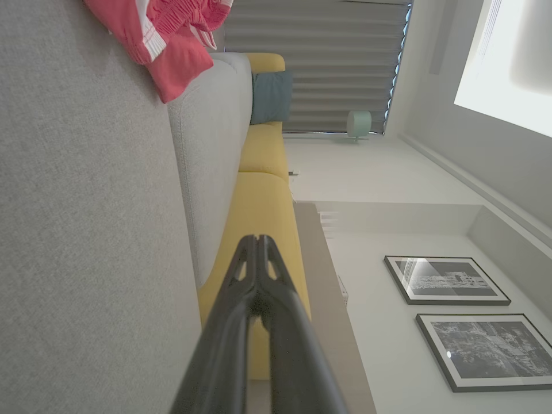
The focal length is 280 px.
**What depth does the camera see the spot at pixel x=539, y=72 at?**
2.2 m

**What depth does the camera see the spot at pixel x=455, y=170 at?**
2.8 m

**What depth does the camera see the spot at pixel x=397, y=268 at?**
1.9 m

**What depth does the camera see the spot at pixel x=344, y=371 at?**
1.0 m

**What depth does the camera see the spot at pixel x=380, y=239 at?**
2.2 m

**What depth does the camera see the spot at pixel x=307, y=114 at?**
3.8 m

**Estimate how far from the lens the spot at pixel x=218, y=83 is.**
1.0 m

